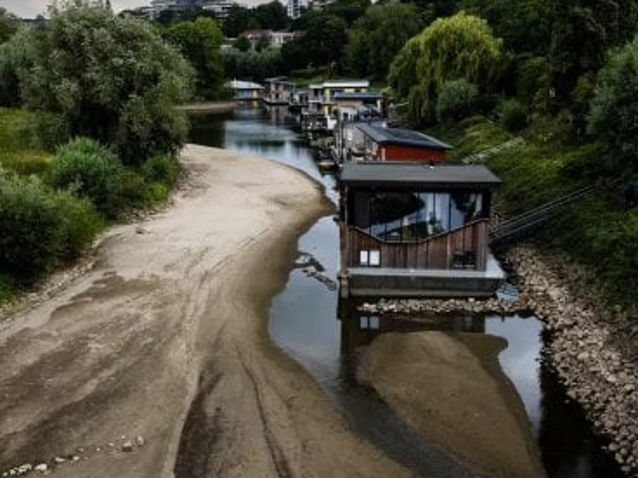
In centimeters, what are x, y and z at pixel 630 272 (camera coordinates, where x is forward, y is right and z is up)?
(2296, 941, -101)

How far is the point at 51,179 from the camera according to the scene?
33.8 meters

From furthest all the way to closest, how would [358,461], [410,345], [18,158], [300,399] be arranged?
[18,158] > [410,345] > [300,399] > [358,461]

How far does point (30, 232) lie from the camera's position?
25.2 m

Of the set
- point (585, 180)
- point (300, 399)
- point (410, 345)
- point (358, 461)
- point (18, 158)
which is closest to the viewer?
point (358, 461)

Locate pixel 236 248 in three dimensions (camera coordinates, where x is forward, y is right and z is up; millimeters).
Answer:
(31344, -3590, -407)

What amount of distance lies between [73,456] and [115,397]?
107 inches

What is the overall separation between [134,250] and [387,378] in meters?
14.9

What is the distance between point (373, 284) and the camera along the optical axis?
2604cm

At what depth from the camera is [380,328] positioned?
927 inches

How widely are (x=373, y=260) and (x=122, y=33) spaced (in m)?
24.1

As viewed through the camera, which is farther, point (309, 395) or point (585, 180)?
point (585, 180)

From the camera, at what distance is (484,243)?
26.1m

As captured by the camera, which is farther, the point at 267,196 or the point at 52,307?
the point at 267,196

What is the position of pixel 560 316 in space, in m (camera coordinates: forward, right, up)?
(24.12, 7.73, -2.47)

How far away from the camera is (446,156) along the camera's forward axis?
4875cm

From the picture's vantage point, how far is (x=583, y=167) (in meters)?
34.1

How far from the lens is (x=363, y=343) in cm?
2231

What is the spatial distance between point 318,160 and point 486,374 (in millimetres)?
42899

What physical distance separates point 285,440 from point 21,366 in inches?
317

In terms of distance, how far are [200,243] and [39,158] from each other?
14.5 metres

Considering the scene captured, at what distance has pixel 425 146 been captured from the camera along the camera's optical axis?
44036 millimetres

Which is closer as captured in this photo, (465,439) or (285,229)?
(465,439)
